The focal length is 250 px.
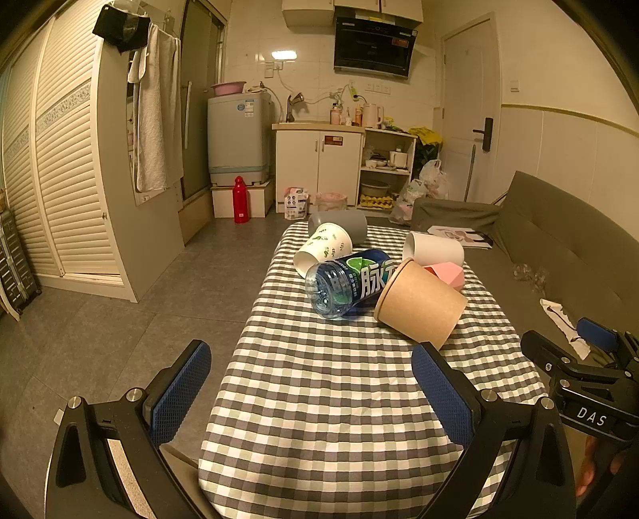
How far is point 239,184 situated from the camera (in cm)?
179.1

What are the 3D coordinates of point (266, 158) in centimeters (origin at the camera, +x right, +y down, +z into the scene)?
(-36.6, -95.2, 185.4)

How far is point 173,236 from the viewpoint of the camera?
4.569ft

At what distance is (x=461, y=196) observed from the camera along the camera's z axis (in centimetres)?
162.1

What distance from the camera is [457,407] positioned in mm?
64

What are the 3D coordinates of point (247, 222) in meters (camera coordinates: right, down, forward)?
(-0.521, -0.421, 1.946)

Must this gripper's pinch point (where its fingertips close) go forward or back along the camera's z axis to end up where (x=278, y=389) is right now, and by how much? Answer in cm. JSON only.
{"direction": "forward", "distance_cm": 8.8}

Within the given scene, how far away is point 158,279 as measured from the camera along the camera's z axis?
1.223 m

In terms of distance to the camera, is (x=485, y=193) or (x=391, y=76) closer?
(x=485, y=193)

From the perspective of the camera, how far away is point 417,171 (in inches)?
77.74

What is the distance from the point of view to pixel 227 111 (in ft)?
5.071

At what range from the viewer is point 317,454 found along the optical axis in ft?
0.530

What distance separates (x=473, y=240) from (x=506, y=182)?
1.779 feet

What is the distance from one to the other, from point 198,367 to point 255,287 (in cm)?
115.5

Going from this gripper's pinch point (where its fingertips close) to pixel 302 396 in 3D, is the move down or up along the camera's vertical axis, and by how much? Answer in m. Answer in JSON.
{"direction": "down", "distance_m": 0.082}

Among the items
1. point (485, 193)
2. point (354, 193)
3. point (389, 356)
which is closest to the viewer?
point (389, 356)

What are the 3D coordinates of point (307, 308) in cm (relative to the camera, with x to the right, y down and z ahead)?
(-0.4, 4.6, 32.4)

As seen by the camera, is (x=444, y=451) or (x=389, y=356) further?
(x=389, y=356)

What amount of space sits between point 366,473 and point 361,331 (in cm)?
17.2

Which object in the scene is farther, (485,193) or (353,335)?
(485,193)

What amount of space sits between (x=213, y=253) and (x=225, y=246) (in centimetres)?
10.8

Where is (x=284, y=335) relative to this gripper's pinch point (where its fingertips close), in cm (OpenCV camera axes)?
(-3.0, 3.8, 15.1)

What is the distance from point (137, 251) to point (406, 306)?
4.155 feet

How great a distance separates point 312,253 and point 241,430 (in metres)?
0.250

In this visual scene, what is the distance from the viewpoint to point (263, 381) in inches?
8.87

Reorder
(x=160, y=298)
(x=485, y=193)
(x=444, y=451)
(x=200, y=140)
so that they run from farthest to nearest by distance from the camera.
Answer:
(x=200, y=140), (x=485, y=193), (x=160, y=298), (x=444, y=451)

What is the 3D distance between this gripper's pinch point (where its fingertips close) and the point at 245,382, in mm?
133
